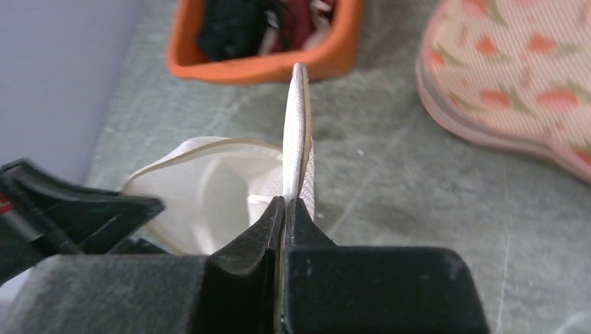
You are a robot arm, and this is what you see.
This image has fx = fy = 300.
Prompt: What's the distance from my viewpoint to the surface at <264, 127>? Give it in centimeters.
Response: 46 centimeters

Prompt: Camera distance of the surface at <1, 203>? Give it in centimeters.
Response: 21 centimeters

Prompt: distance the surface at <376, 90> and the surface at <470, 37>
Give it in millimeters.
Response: 113 millimeters

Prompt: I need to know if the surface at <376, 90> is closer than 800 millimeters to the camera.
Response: yes

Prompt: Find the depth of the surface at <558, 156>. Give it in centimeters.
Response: 26 centimeters

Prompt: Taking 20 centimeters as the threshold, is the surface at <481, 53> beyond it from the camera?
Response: yes

